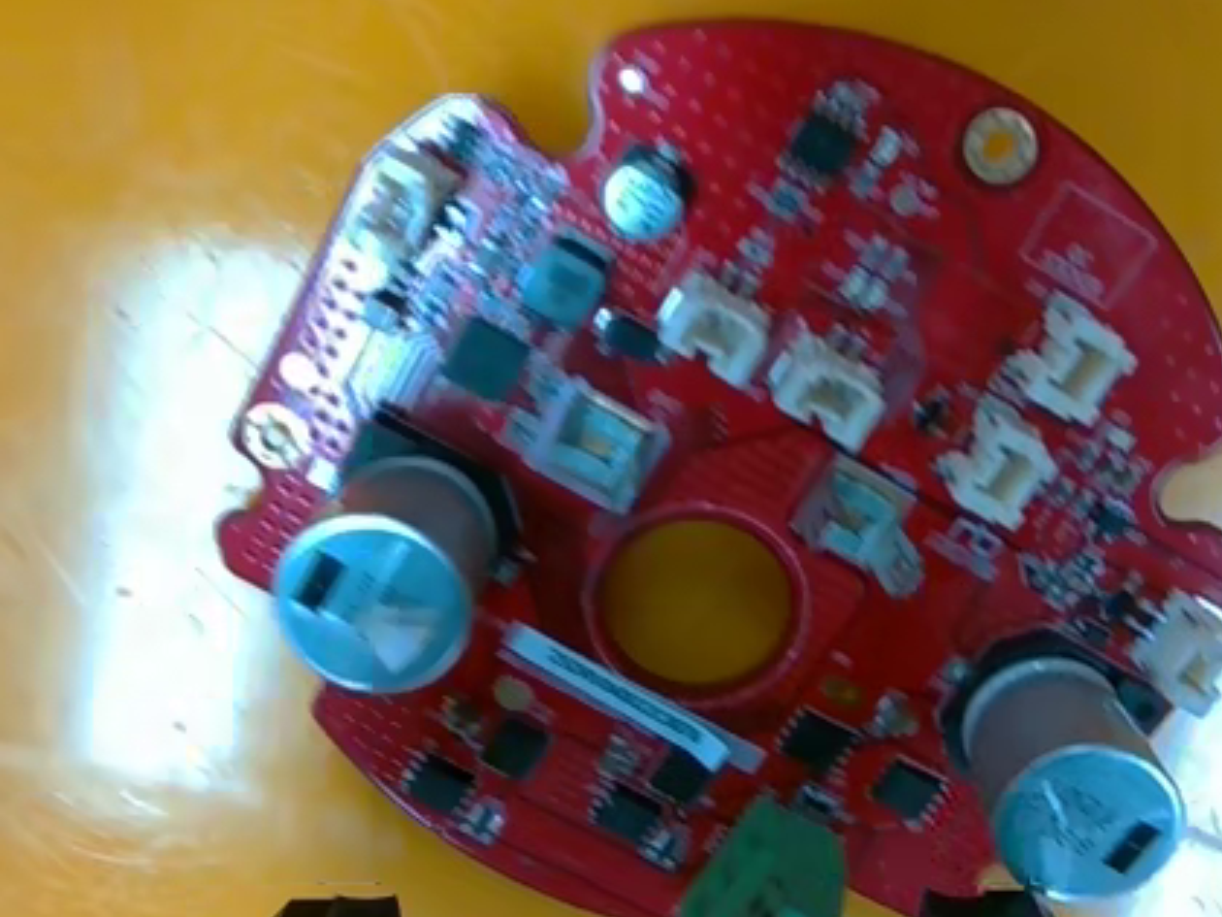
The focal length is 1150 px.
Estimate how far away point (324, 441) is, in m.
0.105
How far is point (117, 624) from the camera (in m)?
0.114
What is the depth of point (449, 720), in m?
0.113
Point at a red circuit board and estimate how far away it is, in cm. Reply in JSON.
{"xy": [961, 280], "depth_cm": 9.9}
